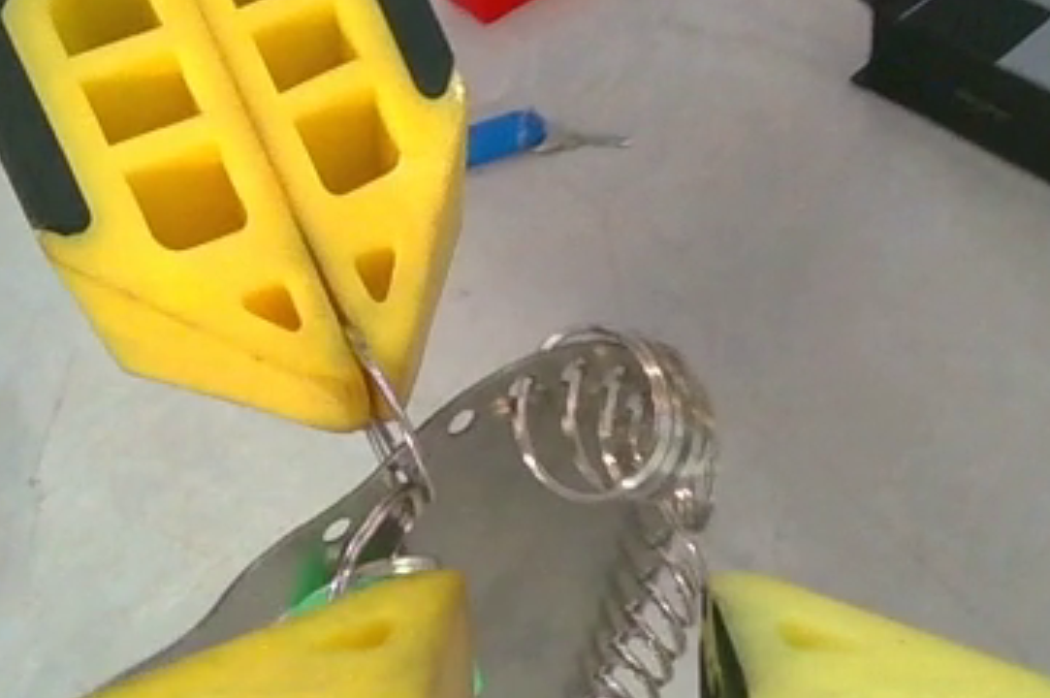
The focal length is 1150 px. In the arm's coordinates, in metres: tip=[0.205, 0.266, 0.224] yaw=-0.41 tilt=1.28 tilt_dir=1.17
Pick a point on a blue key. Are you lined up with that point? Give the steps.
Blue key: pixel (504, 138)
Where the gripper would land if lowered straight down: below the image
Offset right in the image ~ -0.039 m
Offset up in the image ~ 0.301 m
Image right, in the arm's axes = (cos(yaw), sin(yaw)) = (cos(-0.41), sin(-0.41)) = (0.917, -0.399)
Image up, in the arm's axes = (-sin(yaw), cos(yaw)) = (0.399, 0.917)
Move = offset right * image right + offset up * image up = -0.039 * (0.917, -0.399) + 0.301 * (0.399, 0.917) = (0.084, 0.292) m
Goal = tip + move = (0.205, 0.266) + (0.084, 0.292) = (0.289, 0.558) m
Length of the move = sqrt(0.084**2 + 0.292**2) = 0.304 m
Lined up (within 0.02 m)? 0.304 >= 0.02, so no
